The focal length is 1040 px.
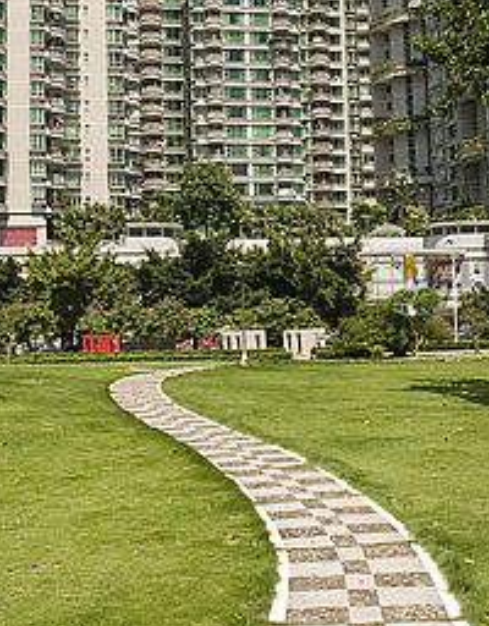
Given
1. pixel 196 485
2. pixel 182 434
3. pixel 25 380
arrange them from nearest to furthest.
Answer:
pixel 196 485, pixel 182 434, pixel 25 380

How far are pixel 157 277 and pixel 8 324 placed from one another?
1766 cm

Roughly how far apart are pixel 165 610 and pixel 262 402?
16.2m

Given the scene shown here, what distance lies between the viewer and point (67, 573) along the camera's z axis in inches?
357

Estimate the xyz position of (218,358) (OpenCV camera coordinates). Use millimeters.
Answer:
(-1095, 2022, 47961)

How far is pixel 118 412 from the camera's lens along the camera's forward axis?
22.2 meters

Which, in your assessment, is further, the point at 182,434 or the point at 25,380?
the point at 25,380

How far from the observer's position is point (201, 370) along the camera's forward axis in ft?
122

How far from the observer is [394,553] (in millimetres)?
9083

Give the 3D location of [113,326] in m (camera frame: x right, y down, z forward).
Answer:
(-6.68, 0.64, 55.31)

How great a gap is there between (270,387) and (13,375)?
26.8 feet

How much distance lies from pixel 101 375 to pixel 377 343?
46.8 ft

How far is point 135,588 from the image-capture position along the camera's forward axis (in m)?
8.46

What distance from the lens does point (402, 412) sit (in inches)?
815

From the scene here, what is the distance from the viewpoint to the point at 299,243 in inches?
2548

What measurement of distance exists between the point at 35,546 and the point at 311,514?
2752 millimetres

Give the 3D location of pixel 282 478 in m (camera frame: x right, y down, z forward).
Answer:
(0.50, 2.08, 13.33)

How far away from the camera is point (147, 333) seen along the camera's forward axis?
57892mm

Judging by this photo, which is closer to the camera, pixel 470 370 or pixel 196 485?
pixel 196 485

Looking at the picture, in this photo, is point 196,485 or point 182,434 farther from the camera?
point 182,434

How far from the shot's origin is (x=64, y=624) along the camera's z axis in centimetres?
761

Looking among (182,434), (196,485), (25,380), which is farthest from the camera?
(25,380)

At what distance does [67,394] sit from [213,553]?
54.7 ft
